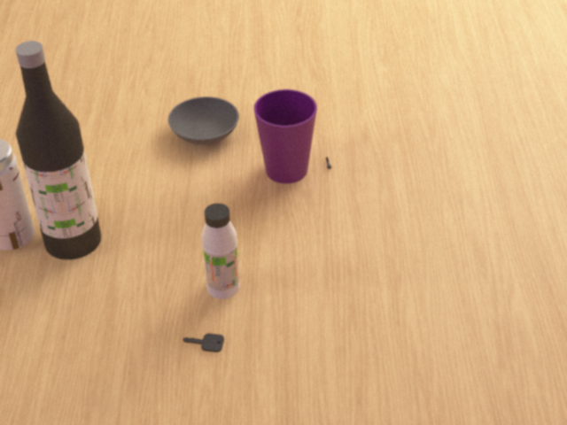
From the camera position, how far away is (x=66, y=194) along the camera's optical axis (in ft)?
3.912

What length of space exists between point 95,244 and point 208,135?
270mm

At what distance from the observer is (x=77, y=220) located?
4.024 feet

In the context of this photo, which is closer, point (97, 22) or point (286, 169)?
point (286, 169)

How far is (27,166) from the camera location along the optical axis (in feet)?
3.843

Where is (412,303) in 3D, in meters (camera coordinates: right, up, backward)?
(0.160, -0.112, -1.200)

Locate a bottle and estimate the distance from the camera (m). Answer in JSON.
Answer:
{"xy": [220, 252], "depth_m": 1.156}

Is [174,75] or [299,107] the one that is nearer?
[299,107]

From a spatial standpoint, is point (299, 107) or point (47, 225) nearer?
point (47, 225)

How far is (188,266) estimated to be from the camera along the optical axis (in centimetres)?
125.3

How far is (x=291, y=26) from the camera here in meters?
1.677

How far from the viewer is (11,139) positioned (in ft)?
4.778

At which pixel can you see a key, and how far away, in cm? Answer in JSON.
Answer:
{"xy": [208, 342], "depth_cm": 115.5}

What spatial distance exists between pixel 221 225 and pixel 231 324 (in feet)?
0.425

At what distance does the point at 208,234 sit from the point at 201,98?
1.265 feet

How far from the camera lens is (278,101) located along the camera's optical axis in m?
1.356

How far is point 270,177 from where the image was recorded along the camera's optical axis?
1.375m

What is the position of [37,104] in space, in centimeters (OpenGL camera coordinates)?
(-28.5, 12.5, -112.3)

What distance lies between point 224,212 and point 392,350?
0.256 m
